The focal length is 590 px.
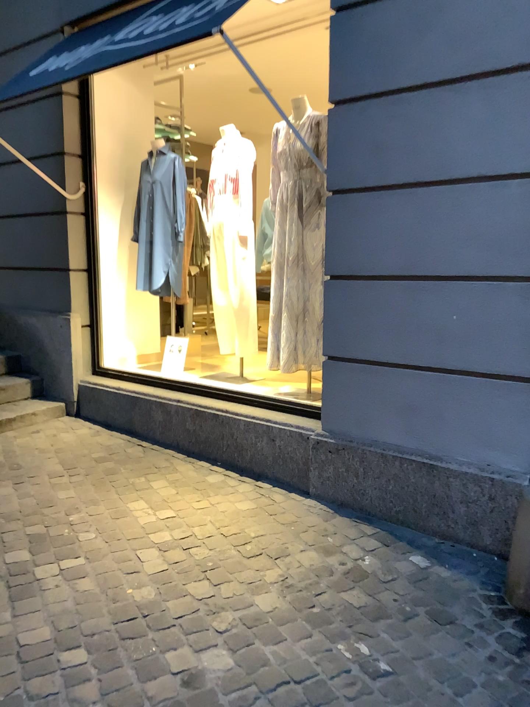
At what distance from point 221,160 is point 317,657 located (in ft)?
10.0

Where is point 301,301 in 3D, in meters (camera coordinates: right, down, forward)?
(0.22, -0.27, 3.54)

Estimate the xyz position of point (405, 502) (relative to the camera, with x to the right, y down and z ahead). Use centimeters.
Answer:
(66, 73, 275)

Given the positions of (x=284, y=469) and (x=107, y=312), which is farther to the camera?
(x=107, y=312)

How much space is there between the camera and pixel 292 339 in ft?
11.8

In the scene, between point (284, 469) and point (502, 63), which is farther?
point (284, 469)

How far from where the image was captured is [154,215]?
4324 mm

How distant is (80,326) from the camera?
432 cm

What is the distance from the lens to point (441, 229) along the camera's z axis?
2539mm

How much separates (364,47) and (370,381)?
1.53m

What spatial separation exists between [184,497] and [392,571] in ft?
3.67

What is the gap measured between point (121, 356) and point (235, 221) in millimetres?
1518

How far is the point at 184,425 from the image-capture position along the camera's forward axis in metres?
3.67

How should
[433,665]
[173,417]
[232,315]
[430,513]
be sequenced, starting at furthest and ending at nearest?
1. [232,315]
2. [173,417]
3. [430,513]
4. [433,665]

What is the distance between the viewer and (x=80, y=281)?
14.1 ft

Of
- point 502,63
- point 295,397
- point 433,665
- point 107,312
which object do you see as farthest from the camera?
point 107,312

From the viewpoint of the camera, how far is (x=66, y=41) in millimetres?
3865

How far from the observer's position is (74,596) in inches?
83.6

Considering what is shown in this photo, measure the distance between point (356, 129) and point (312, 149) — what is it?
0.74m

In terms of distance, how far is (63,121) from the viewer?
4.20 m

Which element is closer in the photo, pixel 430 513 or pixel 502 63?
pixel 502 63

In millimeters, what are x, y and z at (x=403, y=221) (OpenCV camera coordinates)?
(626, -561, 2648)

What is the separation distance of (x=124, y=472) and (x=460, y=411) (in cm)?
183
